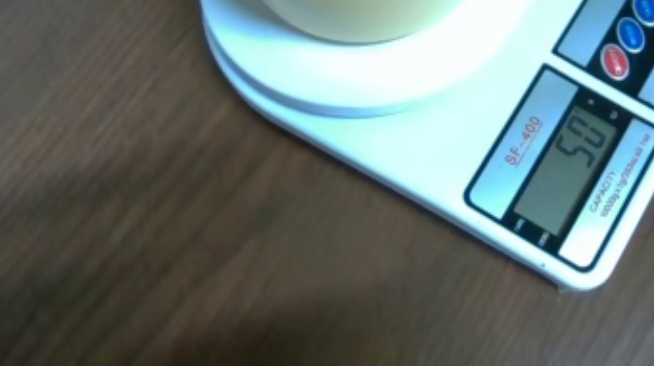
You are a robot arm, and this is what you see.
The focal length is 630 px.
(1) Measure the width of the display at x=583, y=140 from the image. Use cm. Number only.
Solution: 1.9
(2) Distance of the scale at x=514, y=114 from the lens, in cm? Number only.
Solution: 24.7
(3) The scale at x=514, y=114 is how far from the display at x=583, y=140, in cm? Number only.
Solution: 2.9
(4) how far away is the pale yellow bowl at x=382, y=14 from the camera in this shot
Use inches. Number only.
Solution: 8.4
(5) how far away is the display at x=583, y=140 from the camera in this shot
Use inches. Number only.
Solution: 9.6
